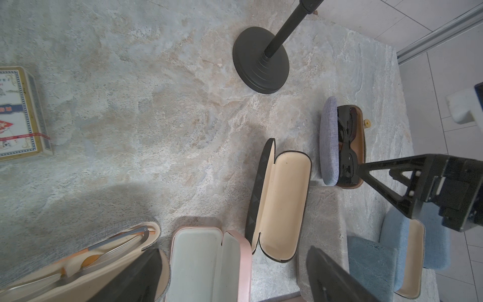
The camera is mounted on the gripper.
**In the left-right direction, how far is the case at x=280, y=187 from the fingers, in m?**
Should be 0.080 m to the right.

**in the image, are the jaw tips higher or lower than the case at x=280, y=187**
The jaw tips are lower in the image.

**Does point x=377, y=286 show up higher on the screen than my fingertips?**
No.

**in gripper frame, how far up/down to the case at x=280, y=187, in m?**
Move the gripper 0.083 m down.

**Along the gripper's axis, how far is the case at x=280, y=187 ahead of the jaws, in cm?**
The case at x=280, y=187 is 17.5 cm ahead.

